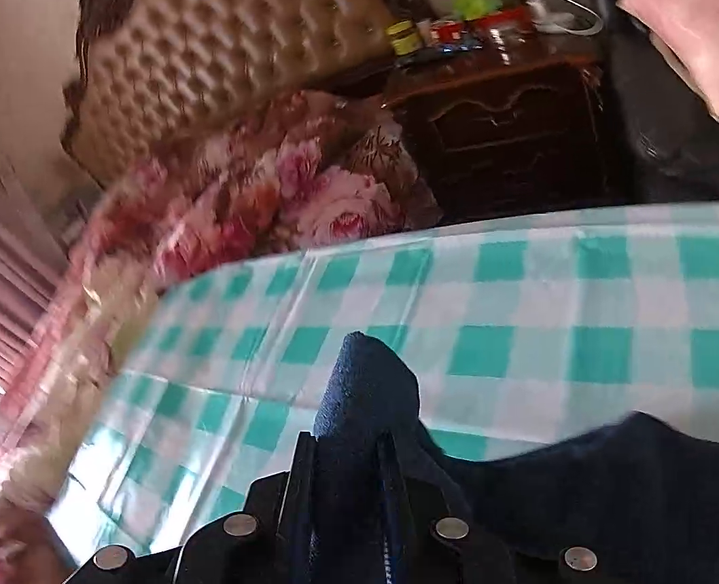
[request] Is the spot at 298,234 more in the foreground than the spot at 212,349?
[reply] nope
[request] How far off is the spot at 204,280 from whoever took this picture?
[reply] The camera is 79.2 centimetres from the spot at 204,280.
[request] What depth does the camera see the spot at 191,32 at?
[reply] 130.9 centimetres from the camera.
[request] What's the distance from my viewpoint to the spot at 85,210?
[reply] I'd estimate 238.1 centimetres.
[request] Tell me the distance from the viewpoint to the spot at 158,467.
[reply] Close to 51.1 centimetres.
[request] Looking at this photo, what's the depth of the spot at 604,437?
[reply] That's 25.3 centimetres.
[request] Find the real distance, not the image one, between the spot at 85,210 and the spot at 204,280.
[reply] That's roughly 228.3 centimetres.
